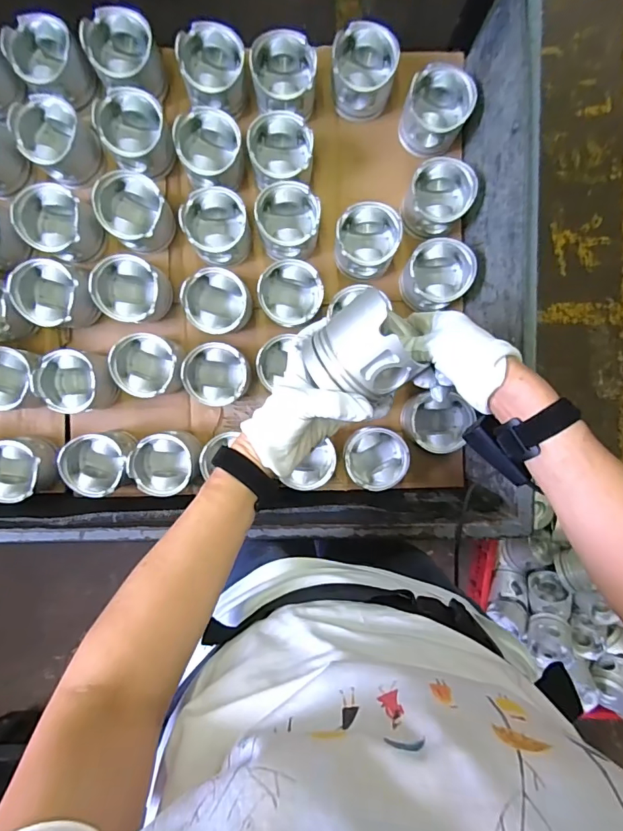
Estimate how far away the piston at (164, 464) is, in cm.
71.1
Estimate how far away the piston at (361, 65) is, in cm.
69.1
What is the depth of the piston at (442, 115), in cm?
69.8
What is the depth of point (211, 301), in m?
0.664
